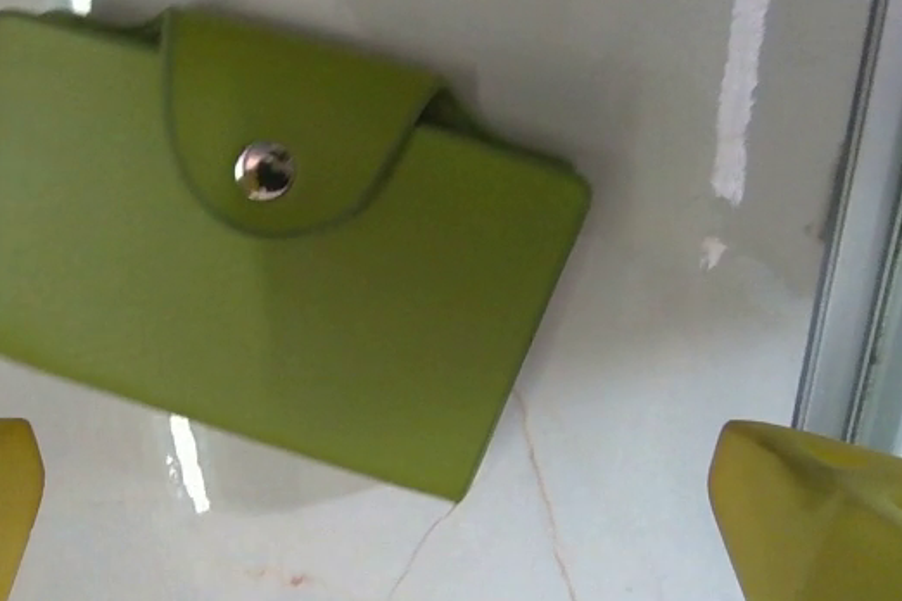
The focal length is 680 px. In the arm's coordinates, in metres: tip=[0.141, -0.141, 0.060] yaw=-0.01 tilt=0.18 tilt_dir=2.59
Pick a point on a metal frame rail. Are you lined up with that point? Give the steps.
Metal frame rail: at (854, 230)
Where the gripper would land: (403, 331)
Gap right in the picture ~ 0.080 m
Gap up in the picture ~ 0.019 m
Picture right, in the arm's axes = (cos(yaw), sin(yaw)) = (cos(-0.01), sin(-0.01)) = (1.000, -0.010)
Picture up, in the arm's axes = (-sin(yaw), cos(yaw)) = (0.010, 1.000)
Move = gap right * picture right + gap up * picture up = 0.080 * (1.000, -0.010) + 0.019 * (0.010, 1.000) = (0.080, 0.018) m
Goal = tip + move = (0.141, -0.141) + (0.080, 0.018) = (0.221, -0.123) m
Distance to move = sqrt(0.080**2 + 0.018**2) = 0.082 m
Lined up (within 0.02 m)? 0.082 >= 0.02, so no
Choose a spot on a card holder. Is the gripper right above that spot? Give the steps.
Card holder: at (251, 297)
Where the gripper would land: (403, 331)
Gap right in the picture ~ -0.028 m
Gap up in the picture ~ 0.006 m
Picture right, in the arm's axes = (cos(yaw), sin(yaw)) = (cos(-0.01), sin(-0.01)) = (1.000, -0.010)
Picture up, in the arm's axes = (-sin(yaw), cos(yaw)) = (0.010, 1.000)
Move = gap right * picture right + gap up * picture up = -0.028 * (1.000, -0.010) + 0.006 * (0.010, 1.000) = (-0.028, 0.006) m
Goal = tip + move = (0.141, -0.141) + (-0.028, 0.006) = (0.113, -0.135) m
Distance to move = sqrt((-0.028)**2 + 0.006**2) = 0.029 m
Lined up (within 0.02 m)? 0.029 >= 0.02, so no
